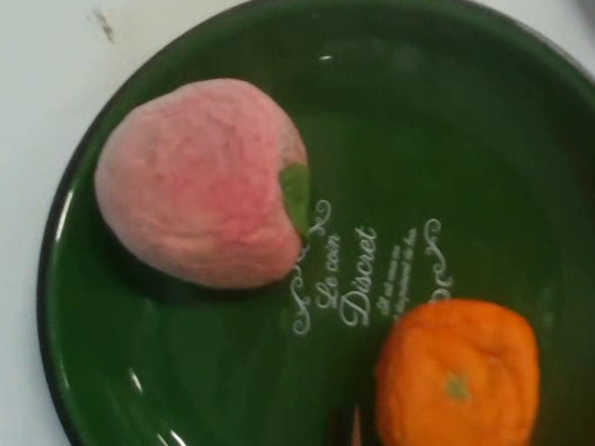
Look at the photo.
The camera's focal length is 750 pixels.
> What's the length of the vector from the green plate at pixel [495, 179] to the peach at pixel [203, 191]?
Options: 209 millimeters | 116 millimeters | 64 millimeters | 378 millimeters
116 millimeters
> How wide must the gripper open to fit around the peach?
Options: 73 millimeters | 138 millimeters | 39 millimeters
73 millimeters
> How far from the camera would you say the green plate is?
Options: 494 millimeters | 105 millimeters | 176 millimeters | 295 millimeters
295 millimeters
